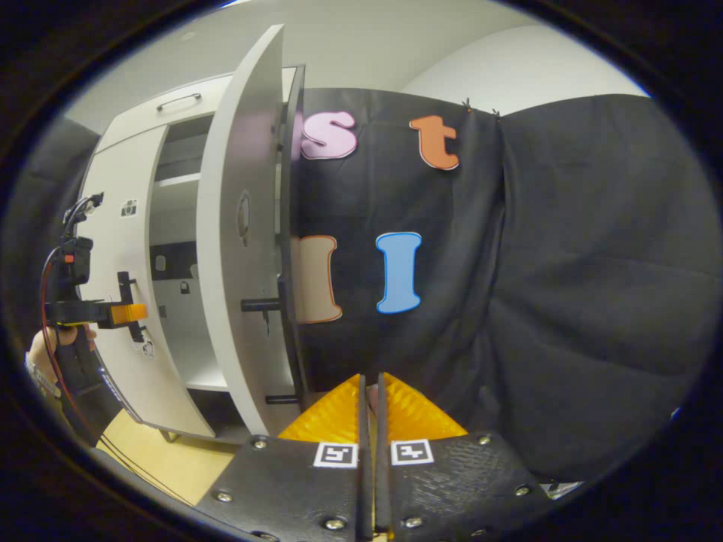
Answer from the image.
From the camera's viewpoint, the farther of point [212, 199] and point [529, 269] is point [529, 269].
The depth of point [329, 302] is 29 inches.
Comparing point [348, 104] and point [552, 379], the more distant object is point [348, 104].
Out of point [327, 388] and point [202, 315], the one further from the camera is point [327, 388].
